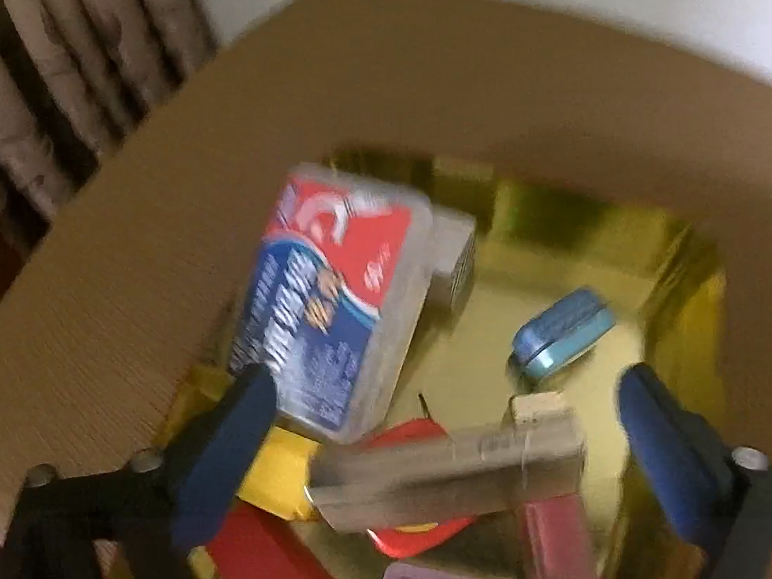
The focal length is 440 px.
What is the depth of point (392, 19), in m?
0.369
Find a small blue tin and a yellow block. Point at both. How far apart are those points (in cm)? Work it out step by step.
Small blue tin: at (561, 335), depth ≈ 16.3 cm
Yellow block: at (282, 473), depth ≈ 13.0 cm
Gap in the image plane ≈ 11.1 cm
Depth gap = 16.3 − 13.0 = 3.3 cm
Total distance = √(gap in the image plane² + depth gap²) = √(11.1² + 3.3²) = 11.6 cm
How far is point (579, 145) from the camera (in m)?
0.261
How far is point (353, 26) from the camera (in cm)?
36.5
